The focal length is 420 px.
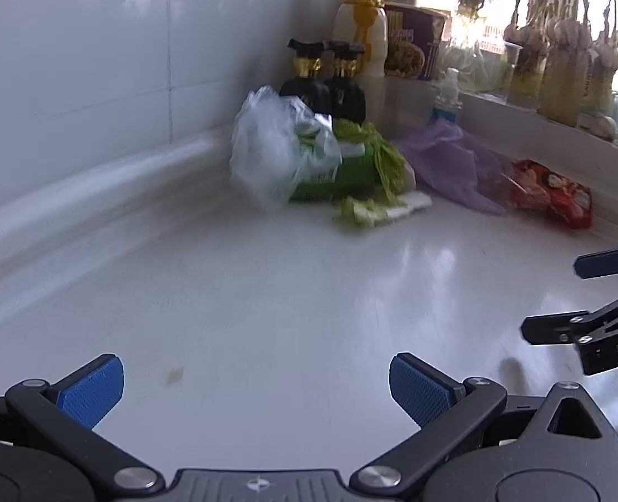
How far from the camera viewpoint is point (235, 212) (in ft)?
1.047

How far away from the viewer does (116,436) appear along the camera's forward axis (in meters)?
0.141

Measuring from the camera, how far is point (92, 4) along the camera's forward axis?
0.192 meters

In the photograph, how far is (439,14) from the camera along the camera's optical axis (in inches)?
16.29

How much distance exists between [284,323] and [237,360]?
1.46 inches

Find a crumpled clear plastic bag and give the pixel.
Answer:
(277, 145)

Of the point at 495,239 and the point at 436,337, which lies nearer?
the point at 436,337

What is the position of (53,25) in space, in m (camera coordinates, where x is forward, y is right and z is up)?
(0.177, -0.143, 0.134)

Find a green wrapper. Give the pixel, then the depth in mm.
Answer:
(334,172), 327 mm

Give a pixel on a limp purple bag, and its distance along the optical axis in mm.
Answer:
[454, 163], 384 mm

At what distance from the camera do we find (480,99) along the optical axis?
0.411 meters

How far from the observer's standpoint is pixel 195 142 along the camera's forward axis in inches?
12.07

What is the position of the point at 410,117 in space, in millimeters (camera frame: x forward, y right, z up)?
(437, 116, 150)

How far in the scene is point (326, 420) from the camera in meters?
0.165

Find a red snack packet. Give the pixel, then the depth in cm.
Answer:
(551, 191), 36.0 cm

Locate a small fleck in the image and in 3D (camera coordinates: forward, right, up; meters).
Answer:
(176,373), at (0.177, -0.060, -0.057)

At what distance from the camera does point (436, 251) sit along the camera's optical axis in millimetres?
297

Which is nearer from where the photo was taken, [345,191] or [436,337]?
[436,337]

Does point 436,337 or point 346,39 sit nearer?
point 436,337

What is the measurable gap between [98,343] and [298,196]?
205 mm

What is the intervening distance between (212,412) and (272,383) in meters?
0.032

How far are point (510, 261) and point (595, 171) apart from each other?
0.203m
